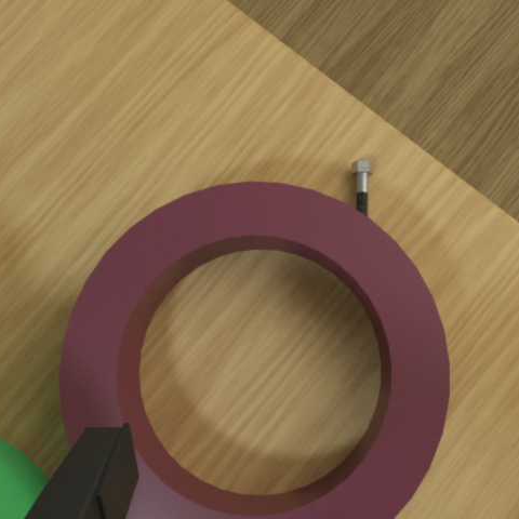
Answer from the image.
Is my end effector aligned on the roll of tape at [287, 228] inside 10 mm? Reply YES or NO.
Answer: NO
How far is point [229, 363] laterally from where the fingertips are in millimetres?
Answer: left 36
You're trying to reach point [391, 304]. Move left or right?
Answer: right
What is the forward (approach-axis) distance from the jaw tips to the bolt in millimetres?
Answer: 98
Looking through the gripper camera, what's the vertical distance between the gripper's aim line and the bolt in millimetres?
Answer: up 18
